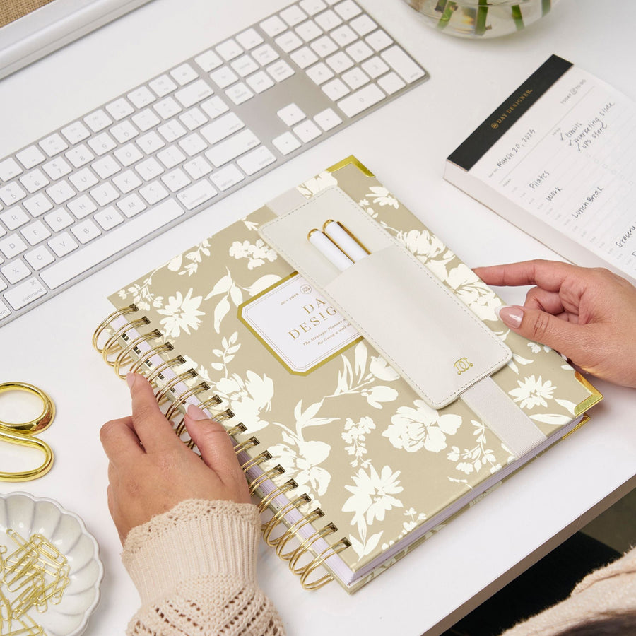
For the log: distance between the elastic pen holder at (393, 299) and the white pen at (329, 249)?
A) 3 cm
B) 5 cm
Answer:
B
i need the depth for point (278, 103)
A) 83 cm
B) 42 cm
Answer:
A
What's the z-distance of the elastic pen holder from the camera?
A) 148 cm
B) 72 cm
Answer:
B
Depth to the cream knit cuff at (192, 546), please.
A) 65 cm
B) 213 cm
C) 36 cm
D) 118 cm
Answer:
A
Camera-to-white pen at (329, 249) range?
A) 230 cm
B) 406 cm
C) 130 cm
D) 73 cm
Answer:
D
